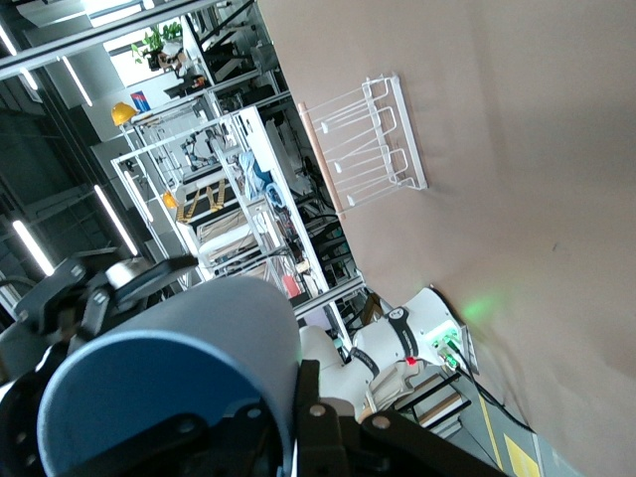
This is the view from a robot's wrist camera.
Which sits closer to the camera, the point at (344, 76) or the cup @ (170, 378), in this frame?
cup @ (170, 378)
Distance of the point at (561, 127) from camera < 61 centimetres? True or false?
true
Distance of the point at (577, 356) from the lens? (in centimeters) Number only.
58.0
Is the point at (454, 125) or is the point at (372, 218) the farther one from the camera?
point at (372, 218)
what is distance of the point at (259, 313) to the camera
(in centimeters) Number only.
15.3
